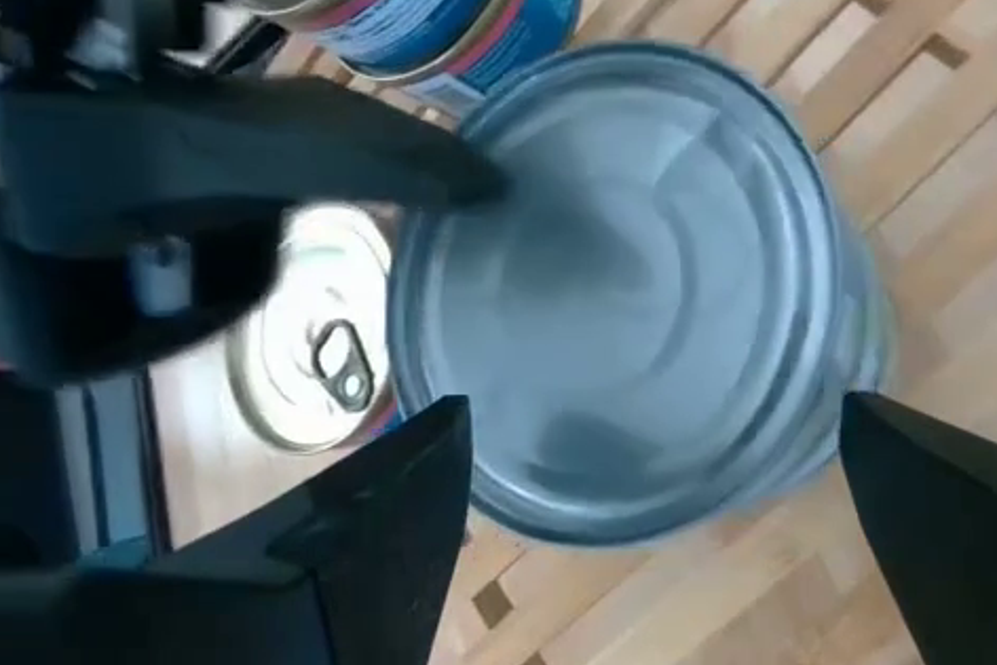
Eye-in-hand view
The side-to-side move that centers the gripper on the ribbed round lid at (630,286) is 0.3 cm to the left.
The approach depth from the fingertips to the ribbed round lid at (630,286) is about 1.6 cm.
